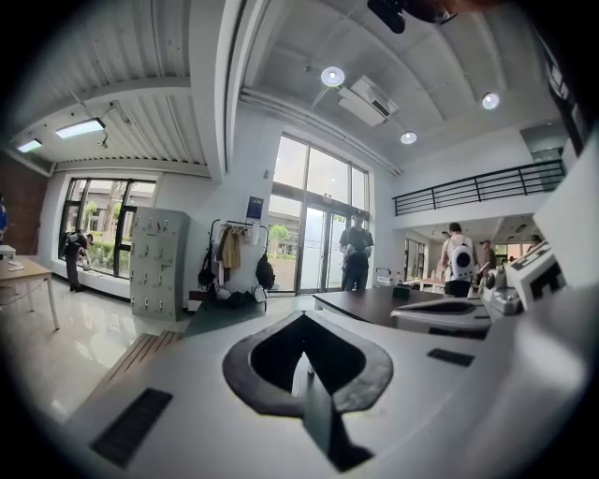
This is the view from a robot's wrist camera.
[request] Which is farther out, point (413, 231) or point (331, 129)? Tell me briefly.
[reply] Between point (413, 231) and point (331, 129), the more distant from the lens is point (413, 231).
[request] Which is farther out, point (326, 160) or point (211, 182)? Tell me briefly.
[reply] Between point (326, 160) and point (211, 182), the more distant from the lens is point (326, 160).
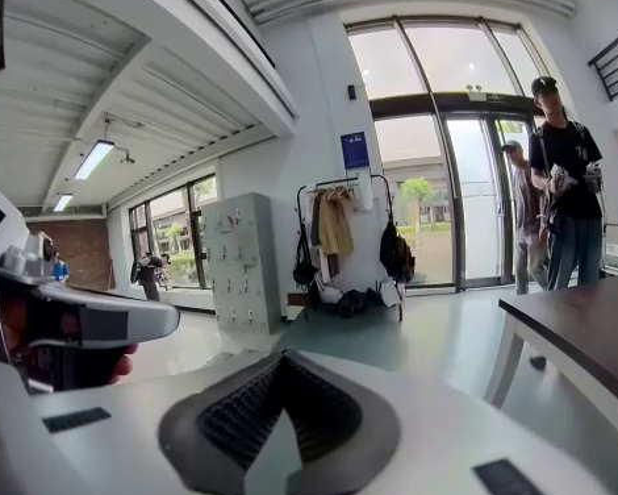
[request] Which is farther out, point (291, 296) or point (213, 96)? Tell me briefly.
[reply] Between point (291, 296) and point (213, 96), the more distant from the lens is point (291, 296).
